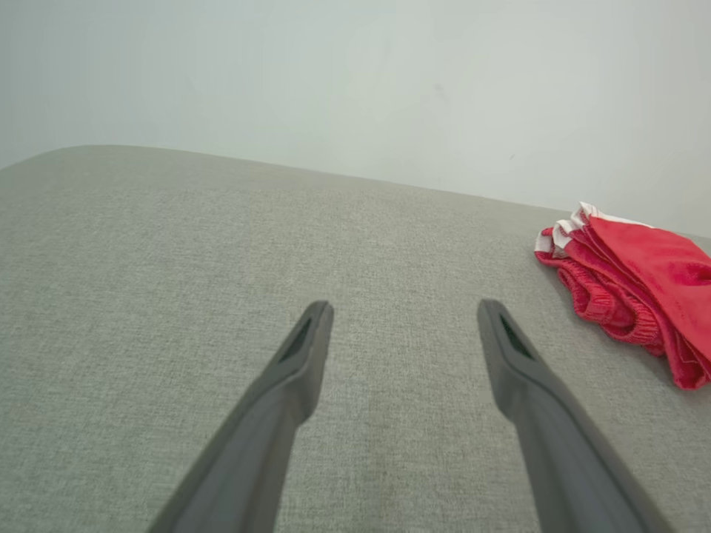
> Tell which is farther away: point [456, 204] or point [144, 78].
Point [144, 78] lies farther out.
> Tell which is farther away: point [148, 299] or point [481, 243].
Point [481, 243] lies farther out.
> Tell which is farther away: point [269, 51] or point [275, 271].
Point [269, 51] lies farther out.
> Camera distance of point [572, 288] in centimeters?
It's 25.5 cm away.
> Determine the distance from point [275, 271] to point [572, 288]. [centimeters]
Roughly 21.3 cm in a straight line.
